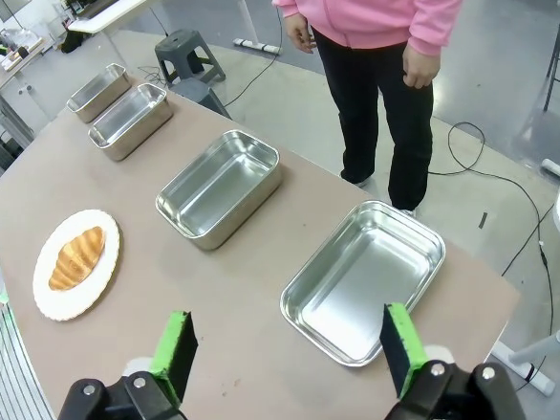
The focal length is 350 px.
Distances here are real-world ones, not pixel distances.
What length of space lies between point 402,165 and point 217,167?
2.718 feet

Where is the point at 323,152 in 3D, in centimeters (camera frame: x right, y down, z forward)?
(22.6, -29.7, 176.1)

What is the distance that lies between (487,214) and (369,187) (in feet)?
1.841

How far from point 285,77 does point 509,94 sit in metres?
1.444

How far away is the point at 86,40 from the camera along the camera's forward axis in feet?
13.214

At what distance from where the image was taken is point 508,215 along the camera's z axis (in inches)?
50.51

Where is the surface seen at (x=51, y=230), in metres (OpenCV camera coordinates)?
(-0.490, 0.039, 0.626)

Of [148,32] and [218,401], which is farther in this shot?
[148,32]

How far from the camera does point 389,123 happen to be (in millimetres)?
1057

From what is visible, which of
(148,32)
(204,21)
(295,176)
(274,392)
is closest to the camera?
(274,392)

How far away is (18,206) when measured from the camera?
71.2cm

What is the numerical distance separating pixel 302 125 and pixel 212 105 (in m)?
0.560

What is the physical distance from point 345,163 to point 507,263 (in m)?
0.821

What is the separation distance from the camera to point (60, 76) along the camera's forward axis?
348.0 centimetres

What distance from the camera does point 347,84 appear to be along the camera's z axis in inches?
41.32

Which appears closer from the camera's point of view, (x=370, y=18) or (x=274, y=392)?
(x=274, y=392)

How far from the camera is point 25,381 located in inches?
24.02

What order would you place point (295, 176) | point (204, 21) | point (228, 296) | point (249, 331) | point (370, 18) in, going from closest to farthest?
point (249, 331)
point (228, 296)
point (295, 176)
point (370, 18)
point (204, 21)

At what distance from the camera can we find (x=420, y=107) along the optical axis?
0.930m

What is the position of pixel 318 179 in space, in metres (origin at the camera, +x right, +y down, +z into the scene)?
(0.060, -0.047, 0.526)

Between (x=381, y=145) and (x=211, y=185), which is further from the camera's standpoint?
(x=381, y=145)

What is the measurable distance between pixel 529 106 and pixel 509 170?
22.20 inches

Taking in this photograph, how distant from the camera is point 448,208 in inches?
54.50
